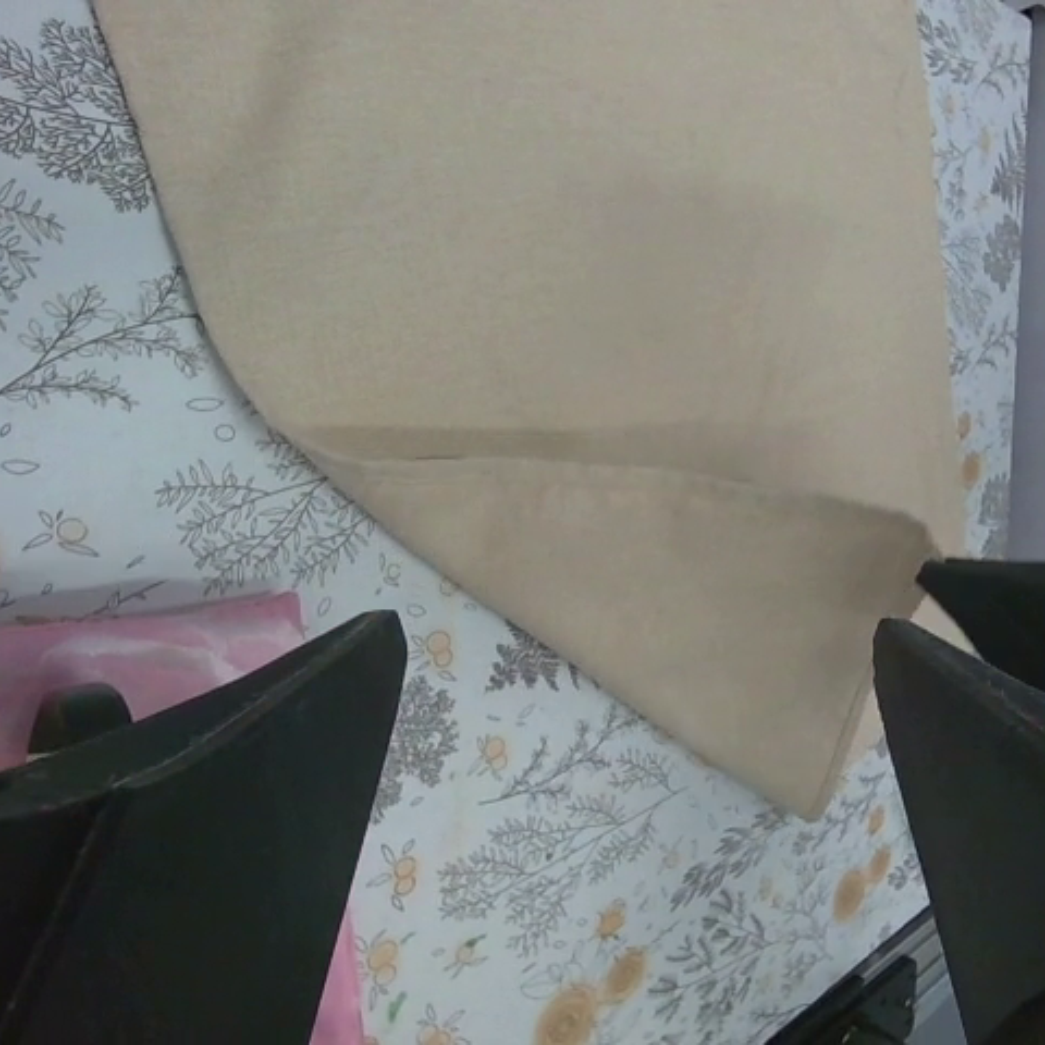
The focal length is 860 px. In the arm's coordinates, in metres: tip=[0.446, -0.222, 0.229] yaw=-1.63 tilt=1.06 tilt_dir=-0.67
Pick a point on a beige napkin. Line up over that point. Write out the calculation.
Beige napkin: pixel (575, 273)
Where the gripper would land: (219, 548)
Error right in the picture: about 0.153 m
Error up in the picture: about 0.114 m
Picture right, in the arm's axes = (cos(yaw), sin(yaw)) = (cos(-1.63), sin(-1.63)) = (-0.059, -0.998)
Picture up, in the arm's axes = (-sin(yaw), cos(yaw)) = (0.998, -0.059)
Move = error right * picture right + error up * picture up = 0.153 * (-0.059, -0.998) + 0.114 * (0.998, -0.059) = (0.105, -0.159) m
Target = tip + move = (0.446, -0.222) + (0.105, -0.159) = (0.551, -0.381) m
Distance to move = sqrt(0.105^2 + (-0.159)^2) = 0.191 m
Already lined up (within 0.02 m)? 0.191 >= 0.02, so no
